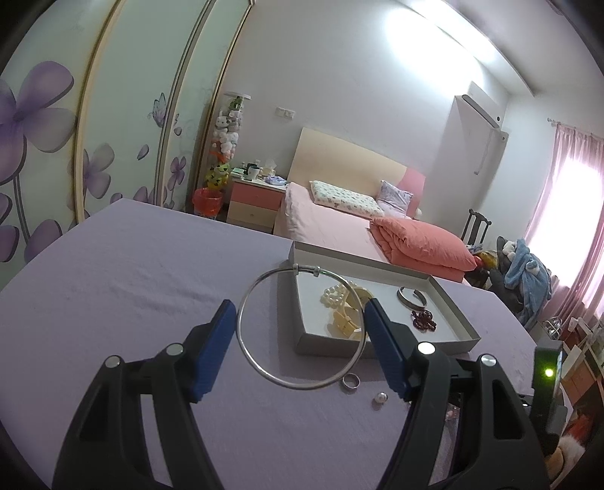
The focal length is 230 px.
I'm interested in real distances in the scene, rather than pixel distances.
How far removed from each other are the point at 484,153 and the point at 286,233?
9.607ft

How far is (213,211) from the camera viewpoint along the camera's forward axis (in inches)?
72.33

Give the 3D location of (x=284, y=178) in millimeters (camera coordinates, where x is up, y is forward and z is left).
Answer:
(670, 2201, 168)

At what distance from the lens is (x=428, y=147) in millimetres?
2159

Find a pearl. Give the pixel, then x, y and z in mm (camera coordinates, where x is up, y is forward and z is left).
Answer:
[379, 398], at (-162, 199, -84)

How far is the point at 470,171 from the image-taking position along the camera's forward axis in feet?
7.614

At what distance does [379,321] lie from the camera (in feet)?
0.309

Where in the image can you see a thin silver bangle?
[242,332]

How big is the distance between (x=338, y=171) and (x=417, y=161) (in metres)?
0.965

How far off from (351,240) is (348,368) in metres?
1.357

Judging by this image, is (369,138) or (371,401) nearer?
(371,401)

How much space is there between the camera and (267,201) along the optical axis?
195.1 centimetres

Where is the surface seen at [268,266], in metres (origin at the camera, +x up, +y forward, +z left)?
(-0.032, 0.368, 0.053)

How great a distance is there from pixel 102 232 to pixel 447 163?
3.036m

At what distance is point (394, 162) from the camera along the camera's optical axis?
216.9 centimetres

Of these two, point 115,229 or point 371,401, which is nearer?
point 371,401

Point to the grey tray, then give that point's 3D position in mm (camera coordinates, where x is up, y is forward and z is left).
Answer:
(327,345), at (-106, 230, -28)

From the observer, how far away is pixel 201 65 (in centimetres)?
115.4

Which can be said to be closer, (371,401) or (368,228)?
(371,401)

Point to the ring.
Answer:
(351, 381)

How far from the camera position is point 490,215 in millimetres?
2279
